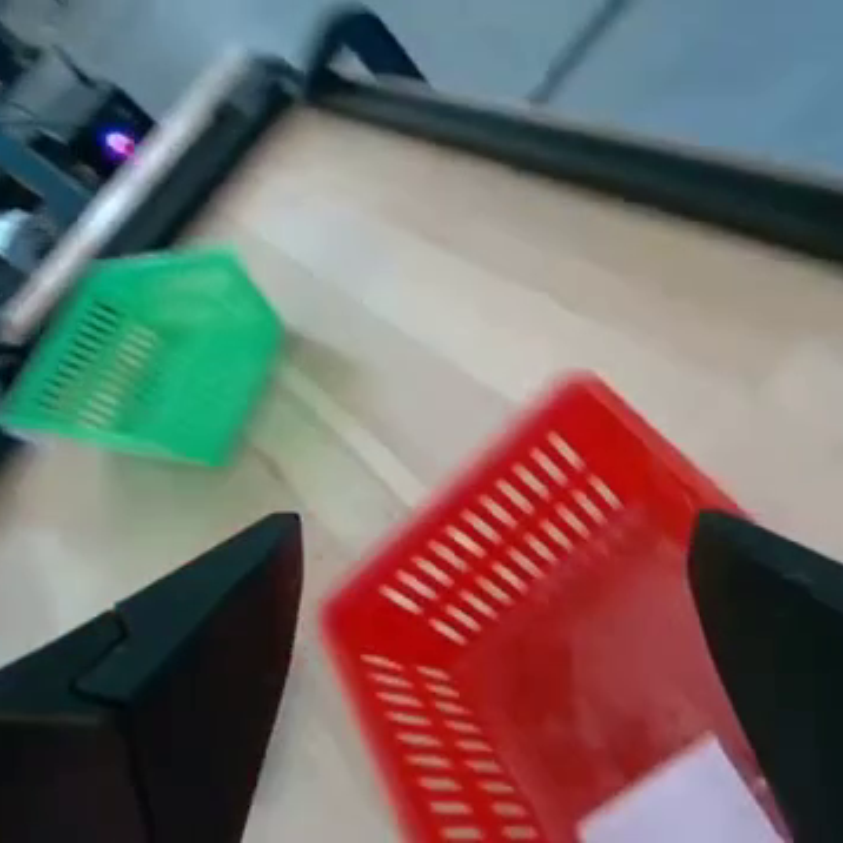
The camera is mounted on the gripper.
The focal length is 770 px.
- TCP to the red basket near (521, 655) along tool axis: 11.3 centimetres
- required lateral move for the red basket: right
